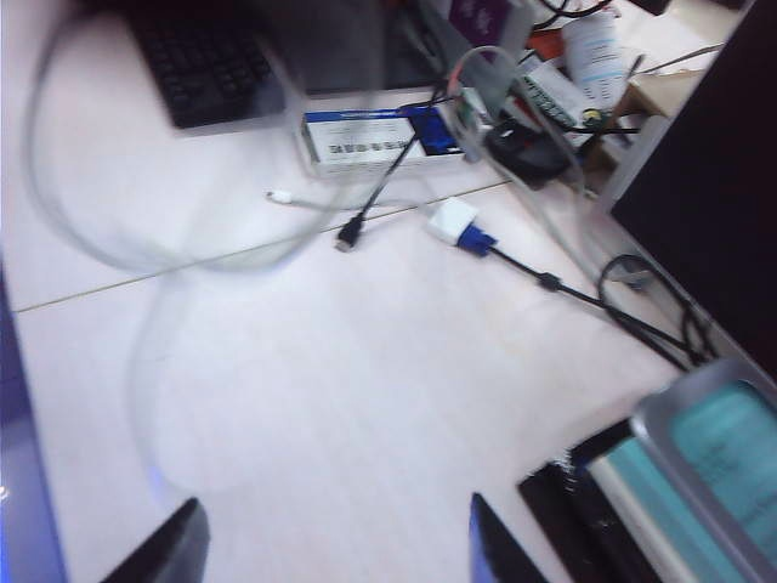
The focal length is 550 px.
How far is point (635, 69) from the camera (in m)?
0.75
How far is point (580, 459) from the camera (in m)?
0.44
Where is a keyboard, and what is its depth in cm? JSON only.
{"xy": [211, 72], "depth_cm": 69.4}
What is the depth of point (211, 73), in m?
0.69
